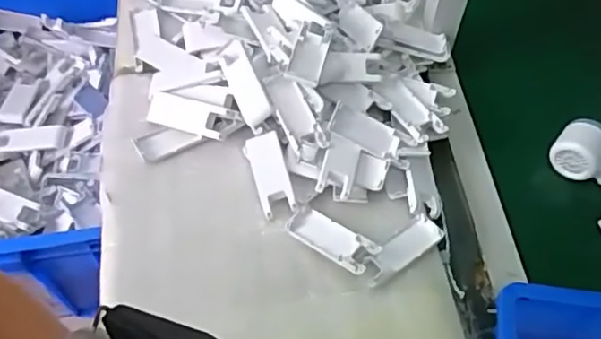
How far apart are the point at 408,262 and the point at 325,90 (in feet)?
0.729

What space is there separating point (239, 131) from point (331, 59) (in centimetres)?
14.0

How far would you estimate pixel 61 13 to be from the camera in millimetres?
1014

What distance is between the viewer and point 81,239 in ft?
2.300

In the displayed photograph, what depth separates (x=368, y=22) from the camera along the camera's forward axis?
736mm

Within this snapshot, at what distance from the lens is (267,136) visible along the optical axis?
2.301 feet

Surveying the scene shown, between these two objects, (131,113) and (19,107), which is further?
(19,107)

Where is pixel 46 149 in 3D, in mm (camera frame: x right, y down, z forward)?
(-361, -29, 863)

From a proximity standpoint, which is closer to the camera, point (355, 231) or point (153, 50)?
point (355, 231)

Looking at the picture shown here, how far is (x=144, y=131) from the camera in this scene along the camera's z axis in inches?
28.46

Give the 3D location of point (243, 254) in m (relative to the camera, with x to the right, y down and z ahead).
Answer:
(-0.062, 0.091, 0.647)

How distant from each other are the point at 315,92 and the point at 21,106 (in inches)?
19.99

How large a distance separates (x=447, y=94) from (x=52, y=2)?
68.2 centimetres

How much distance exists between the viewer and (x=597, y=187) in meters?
0.727

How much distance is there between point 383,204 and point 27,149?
1.728ft

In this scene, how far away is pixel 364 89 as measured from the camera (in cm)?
70.7

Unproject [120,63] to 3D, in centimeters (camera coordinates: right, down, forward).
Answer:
(-23.5, -13.9, 78.9)

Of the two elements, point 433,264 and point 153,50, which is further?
point 153,50

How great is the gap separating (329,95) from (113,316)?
0.424 m

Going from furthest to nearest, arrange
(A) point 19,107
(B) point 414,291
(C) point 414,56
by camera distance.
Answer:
(A) point 19,107
(C) point 414,56
(B) point 414,291

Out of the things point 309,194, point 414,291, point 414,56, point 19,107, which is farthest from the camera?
point 19,107

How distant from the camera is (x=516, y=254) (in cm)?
66.4

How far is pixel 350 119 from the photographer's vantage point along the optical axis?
2.235ft
